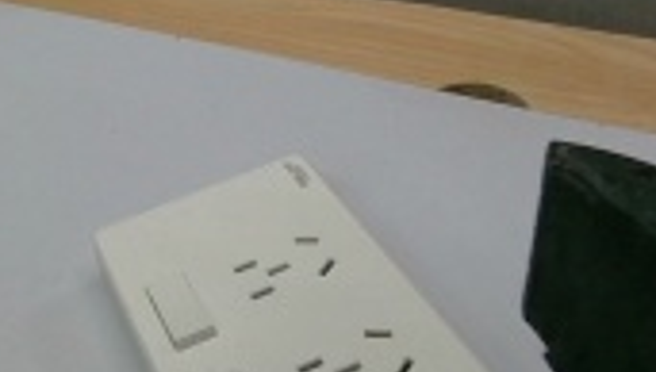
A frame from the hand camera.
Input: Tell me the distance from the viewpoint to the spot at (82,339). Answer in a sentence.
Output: The spot at (82,339) appears at a camera distance of 287 mm.
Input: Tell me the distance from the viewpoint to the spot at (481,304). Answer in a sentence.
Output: The spot at (481,304) appears at a camera distance of 300 mm.
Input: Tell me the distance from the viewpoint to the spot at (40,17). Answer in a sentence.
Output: The spot at (40,17) appears at a camera distance of 447 mm.
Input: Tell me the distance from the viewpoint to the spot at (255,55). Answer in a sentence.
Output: The spot at (255,55) appears at a camera distance of 411 mm.
